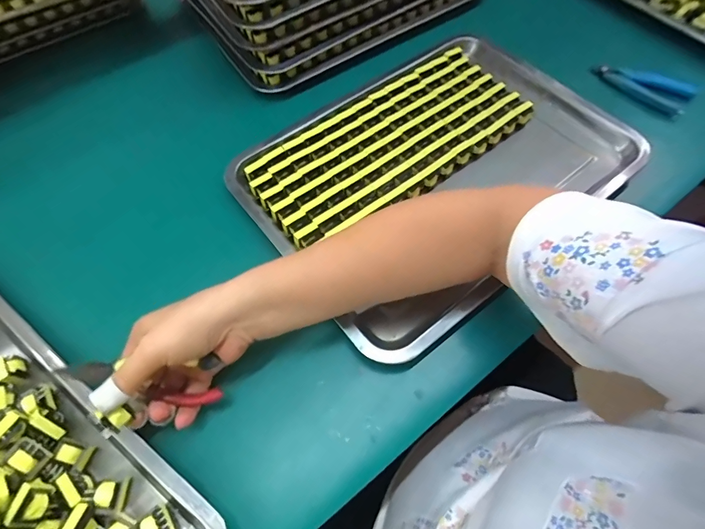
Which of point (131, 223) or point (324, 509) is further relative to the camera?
point (131, 223)

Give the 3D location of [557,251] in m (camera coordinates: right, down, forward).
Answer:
(0.128, -0.008, 0.250)

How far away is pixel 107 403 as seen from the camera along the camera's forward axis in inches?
10.82

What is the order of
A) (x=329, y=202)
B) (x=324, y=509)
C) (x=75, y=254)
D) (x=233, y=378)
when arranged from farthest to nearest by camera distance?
(x=75, y=254) → (x=329, y=202) → (x=233, y=378) → (x=324, y=509)

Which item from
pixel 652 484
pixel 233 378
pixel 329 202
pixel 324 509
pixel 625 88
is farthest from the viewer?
pixel 625 88

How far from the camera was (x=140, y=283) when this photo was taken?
58.5 centimetres

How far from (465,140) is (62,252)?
21.58 inches

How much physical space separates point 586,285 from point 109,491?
35.6cm

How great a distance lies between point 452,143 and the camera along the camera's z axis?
0.45m

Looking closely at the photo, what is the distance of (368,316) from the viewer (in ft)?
1.21

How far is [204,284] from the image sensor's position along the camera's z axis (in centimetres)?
61.3

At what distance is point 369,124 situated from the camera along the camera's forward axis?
0.47 metres

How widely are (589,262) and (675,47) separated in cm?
47.2

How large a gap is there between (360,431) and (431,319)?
0.377 ft

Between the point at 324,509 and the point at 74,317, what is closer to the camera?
the point at 324,509

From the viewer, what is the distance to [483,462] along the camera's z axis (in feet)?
1.23

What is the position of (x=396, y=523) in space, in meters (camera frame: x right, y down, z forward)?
(0.043, 0.253, 0.390)

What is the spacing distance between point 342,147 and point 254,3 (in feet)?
0.58

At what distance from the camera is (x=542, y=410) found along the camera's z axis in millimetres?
429

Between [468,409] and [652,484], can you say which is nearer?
[652,484]

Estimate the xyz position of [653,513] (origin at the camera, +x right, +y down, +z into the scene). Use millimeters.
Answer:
(144, 119, 191)

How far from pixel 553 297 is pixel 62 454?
372mm

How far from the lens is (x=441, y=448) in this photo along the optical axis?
15.76 inches
